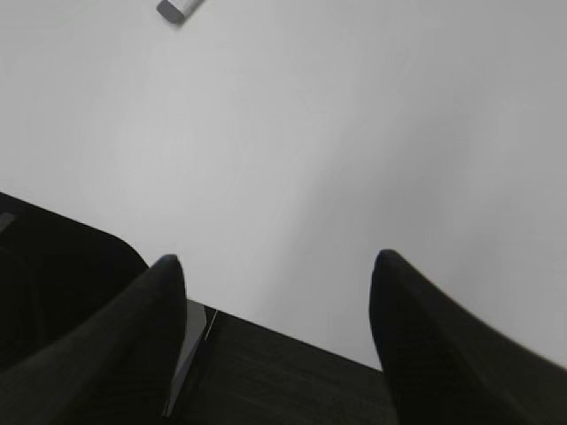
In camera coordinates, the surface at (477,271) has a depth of 12 in.
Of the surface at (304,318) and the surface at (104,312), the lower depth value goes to the surface at (104,312).
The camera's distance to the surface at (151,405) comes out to 4 in.
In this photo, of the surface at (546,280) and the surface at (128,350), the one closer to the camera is the surface at (128,350).
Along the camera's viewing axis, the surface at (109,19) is 11 in out.
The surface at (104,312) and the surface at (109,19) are 10 in apart.
